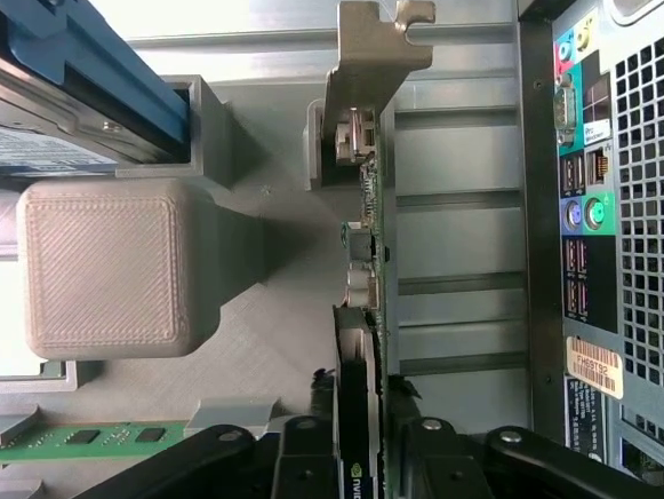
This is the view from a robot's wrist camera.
Tell me the distance from the viewpoint to point column 10, row 231. Use a full sentence.
Point column 10, row 231 appears at a camera distance of 20.5 cm.
How far are the metal bracket at column 369, row 65 and point column 10, row 231 from each other? Use a full sentence.
Measured point to point, the metal bracket at column 369, row 65 and point column 10, row 231 are 19.4 cm apart.
Camera-to-point column 581, row 164 range? Tell me briefly.
Point column 581, row 164 is at a depth of 18.2 cm.
